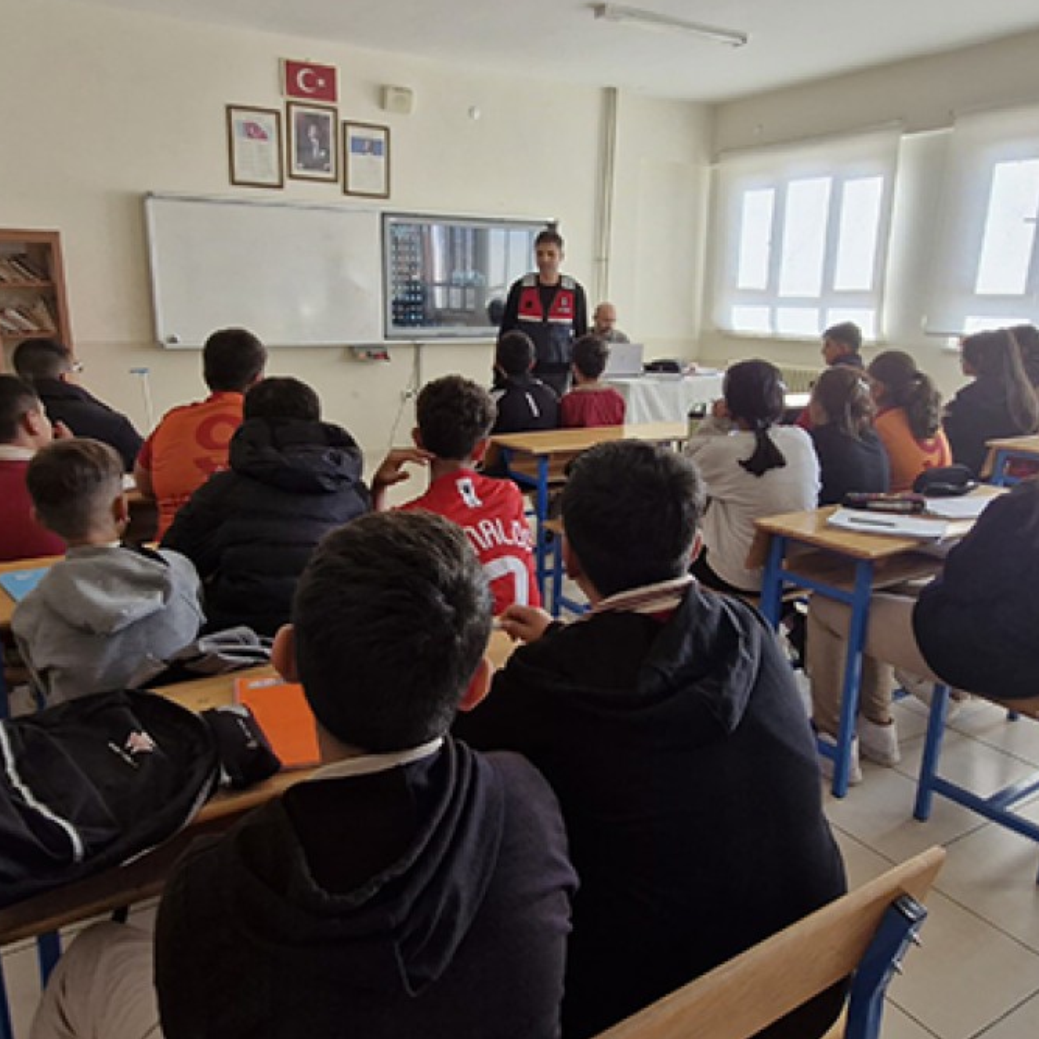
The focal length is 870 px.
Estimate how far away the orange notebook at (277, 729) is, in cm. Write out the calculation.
Endpoints: (255, 679), (314, 767)
Physical span ≈ 15.9 cm
Span in pixels = sqrt((314 - 255)^2 + (767 - 679)^2) = 106 px
Depth = focal length * physical span / span in pixels = 870 * 15.9 / 106 = 130.5 cm
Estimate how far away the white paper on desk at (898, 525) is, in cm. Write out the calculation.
Endpoints: (828, 517), (954, 531)
Physical span ≈ 35.1 cm
Span in pixels = sqrt((954 - 828)^2 + (531 - 517)^2) = 127 px
Depth = focal length * physical span / span in pixels = 870 * 35.1 / 127 = 240.4 cm
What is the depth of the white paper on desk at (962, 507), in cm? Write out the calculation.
Endpoints: (926, 507), (999, 494)
Physical span ≈ 22.7 cm
Span in pixels = sqrt((999 - 926)^2 + (507 - 494)^2) = 74 px
Depth = focal length * physical span / span in pixels = 870 * 22.7 / 74 = 266.9 cm
